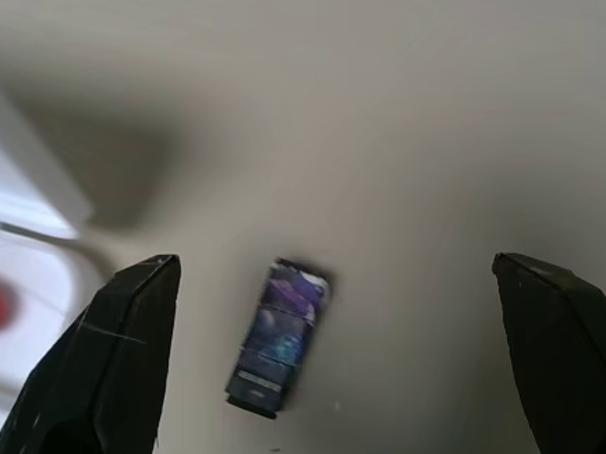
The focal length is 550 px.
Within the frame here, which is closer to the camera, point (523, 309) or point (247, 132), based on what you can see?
point (523, 309)

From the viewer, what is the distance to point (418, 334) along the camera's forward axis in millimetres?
165

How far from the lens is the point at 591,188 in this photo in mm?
168

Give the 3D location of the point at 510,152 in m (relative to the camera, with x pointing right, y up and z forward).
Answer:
(0.065, 0.023, 0.173)

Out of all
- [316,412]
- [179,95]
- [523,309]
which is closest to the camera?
[523,309]

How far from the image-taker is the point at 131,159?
18.4 cm

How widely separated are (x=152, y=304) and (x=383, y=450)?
0.090 metres

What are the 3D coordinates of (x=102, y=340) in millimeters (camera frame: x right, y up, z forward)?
(-32, -18, 87)

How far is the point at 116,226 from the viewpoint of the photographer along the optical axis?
179 mm

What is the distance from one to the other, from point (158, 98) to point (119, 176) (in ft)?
0.098

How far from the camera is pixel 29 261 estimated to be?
0.169m

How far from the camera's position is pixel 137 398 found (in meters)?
0.091

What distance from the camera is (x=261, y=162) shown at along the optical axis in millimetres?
179

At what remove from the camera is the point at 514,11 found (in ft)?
0.595

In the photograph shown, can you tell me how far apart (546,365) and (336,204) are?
8.8cm

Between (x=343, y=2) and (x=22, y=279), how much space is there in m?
0.137

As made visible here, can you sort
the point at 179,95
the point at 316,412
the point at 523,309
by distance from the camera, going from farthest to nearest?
the point at 179,95 → the point at 316,412 → the point at 523,309

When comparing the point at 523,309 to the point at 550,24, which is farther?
the point at 550,24

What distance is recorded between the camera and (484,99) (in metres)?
0.177

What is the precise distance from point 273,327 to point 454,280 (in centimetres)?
5.7

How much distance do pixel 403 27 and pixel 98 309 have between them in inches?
5.43

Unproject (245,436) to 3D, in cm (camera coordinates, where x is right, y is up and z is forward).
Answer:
(-1.7, -6.2, 16.1)
